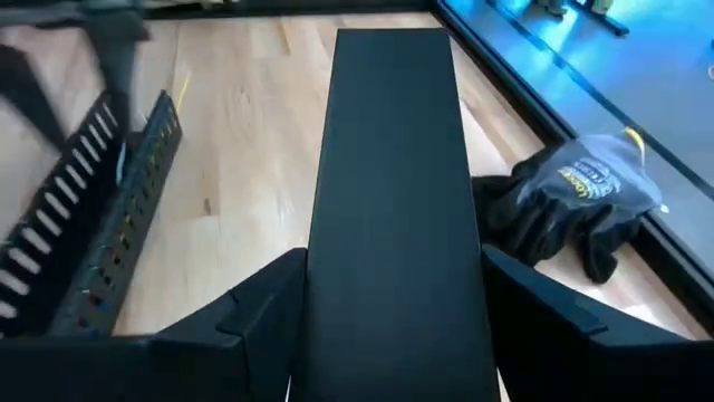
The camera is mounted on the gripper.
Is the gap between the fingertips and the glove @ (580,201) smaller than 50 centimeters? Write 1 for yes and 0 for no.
1

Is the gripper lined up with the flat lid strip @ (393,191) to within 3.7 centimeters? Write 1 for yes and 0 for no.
1

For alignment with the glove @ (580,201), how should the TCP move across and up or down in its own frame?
right 16.0 centimeters, down 4.1 centimeters

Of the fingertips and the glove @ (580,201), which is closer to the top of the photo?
the glove @ (580,201)

